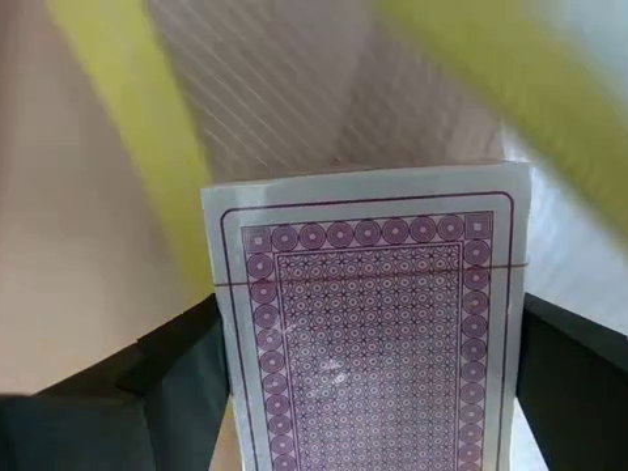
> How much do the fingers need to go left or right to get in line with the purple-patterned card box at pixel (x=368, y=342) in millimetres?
Left 3 millimetres
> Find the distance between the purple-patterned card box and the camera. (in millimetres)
86 millimetres
